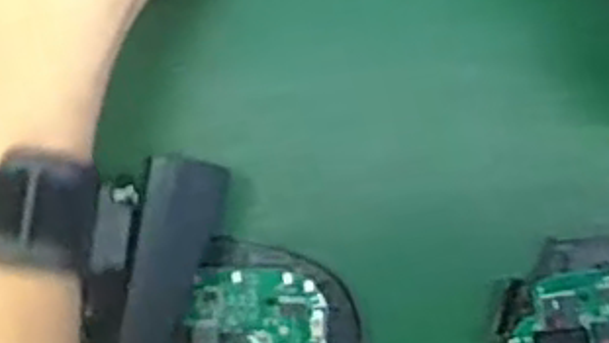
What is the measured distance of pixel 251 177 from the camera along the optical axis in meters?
0.445

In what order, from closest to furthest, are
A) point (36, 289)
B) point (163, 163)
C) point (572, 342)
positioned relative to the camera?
point (36, 289)
point (163, 163)
point (572, 342)

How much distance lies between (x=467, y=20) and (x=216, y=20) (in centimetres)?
10.0

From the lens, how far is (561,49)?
1.377 ft

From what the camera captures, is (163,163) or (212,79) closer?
(163,163)

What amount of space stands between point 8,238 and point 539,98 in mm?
206

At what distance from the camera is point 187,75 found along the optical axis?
1.456 feet

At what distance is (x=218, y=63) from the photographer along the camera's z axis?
442 mm

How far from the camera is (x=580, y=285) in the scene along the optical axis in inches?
16.54

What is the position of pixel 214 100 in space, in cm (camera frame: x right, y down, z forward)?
(-3.6, -2.8, 44.3)

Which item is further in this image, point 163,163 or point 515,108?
point 515,108

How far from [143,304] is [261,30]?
0.397ft

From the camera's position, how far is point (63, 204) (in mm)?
350

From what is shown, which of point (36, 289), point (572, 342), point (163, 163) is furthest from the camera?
point (572, 342)

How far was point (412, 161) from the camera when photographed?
432 millimetres

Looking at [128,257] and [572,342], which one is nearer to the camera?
[128,257]

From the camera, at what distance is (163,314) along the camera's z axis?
0.394 meters

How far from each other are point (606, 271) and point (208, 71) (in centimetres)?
17.5

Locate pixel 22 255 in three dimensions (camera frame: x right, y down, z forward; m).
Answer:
(-0.086, 0.026, 0.342)

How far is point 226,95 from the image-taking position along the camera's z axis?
0.442 m

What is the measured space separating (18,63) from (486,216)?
18.6cm

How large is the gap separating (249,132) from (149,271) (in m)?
0.082

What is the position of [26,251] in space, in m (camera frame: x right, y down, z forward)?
(-0.085, 0.025, 0.342)
